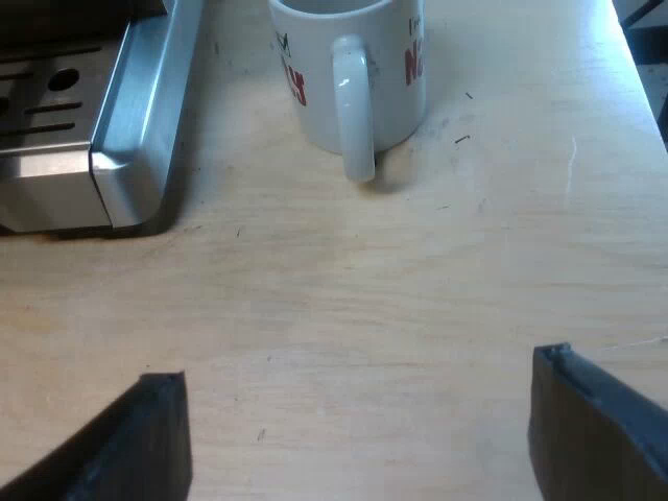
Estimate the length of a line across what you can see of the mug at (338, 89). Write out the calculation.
True span ~ 7.5 cm
Opposite edges: (292, 91), (425, 88)
Span in pixels = sqrt((425 - 292)**2 + (91 - 88)**2) = 133 px
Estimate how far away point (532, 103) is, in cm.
38.2
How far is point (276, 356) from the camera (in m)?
0.311
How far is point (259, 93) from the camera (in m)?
0.419
